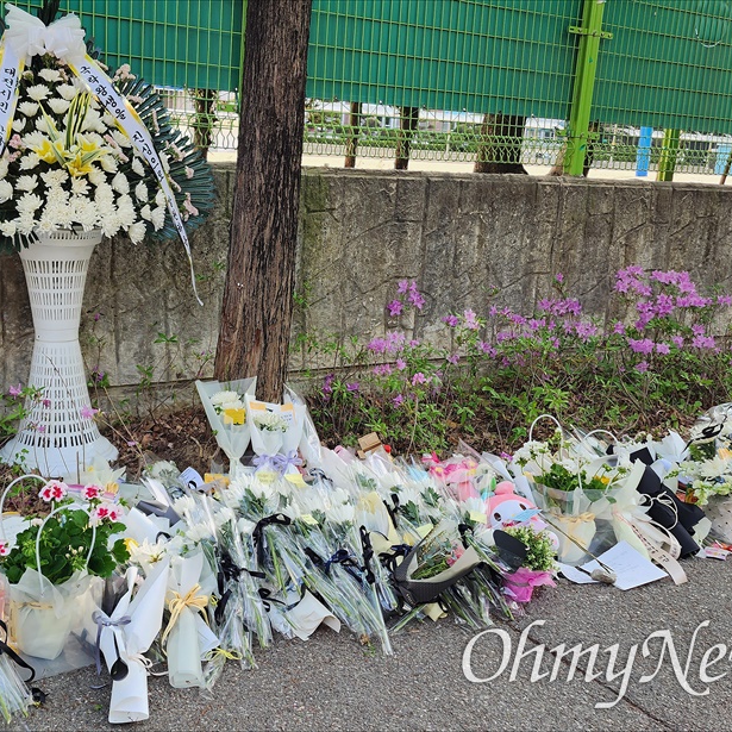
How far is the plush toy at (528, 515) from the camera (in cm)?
335.0
